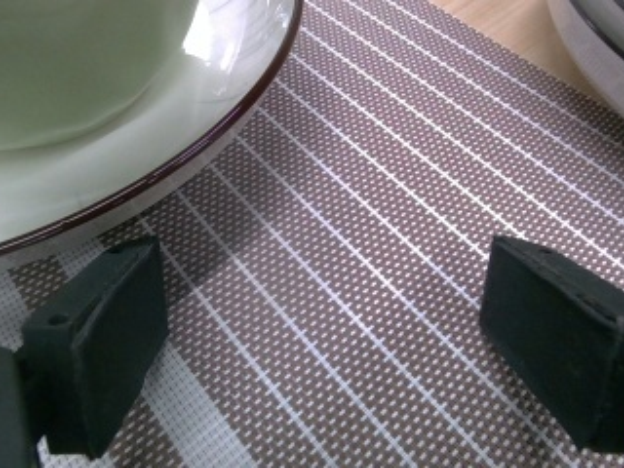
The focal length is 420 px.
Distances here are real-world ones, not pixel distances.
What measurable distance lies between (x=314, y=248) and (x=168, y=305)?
0.131 feet

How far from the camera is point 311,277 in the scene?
0.11 meters

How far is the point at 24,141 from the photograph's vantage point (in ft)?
0.33

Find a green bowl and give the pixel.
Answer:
(16, 67)

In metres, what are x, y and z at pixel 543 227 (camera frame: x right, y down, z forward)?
(0.064, -0.002, 0.121)

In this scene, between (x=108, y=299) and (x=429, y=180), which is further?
(x=429, y=180)

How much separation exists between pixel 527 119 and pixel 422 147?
0.04m

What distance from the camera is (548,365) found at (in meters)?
0.07

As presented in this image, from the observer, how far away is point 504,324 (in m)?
0.09

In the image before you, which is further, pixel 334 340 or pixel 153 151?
pixel 153 151

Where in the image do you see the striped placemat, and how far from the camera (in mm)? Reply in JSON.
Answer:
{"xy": [338, 195], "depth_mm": 122}

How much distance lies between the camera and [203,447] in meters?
0.09

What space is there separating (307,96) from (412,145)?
0.126ft

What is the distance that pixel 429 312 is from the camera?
10.6 centimetres

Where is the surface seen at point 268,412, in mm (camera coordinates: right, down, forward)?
(-10, 39, 92)

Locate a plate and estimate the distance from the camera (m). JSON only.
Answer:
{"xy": [65, 195], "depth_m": 0.113}

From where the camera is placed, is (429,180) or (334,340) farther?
(429,180)

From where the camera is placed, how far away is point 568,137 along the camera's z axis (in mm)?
139

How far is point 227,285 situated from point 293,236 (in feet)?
0.07

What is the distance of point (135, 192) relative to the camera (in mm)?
79
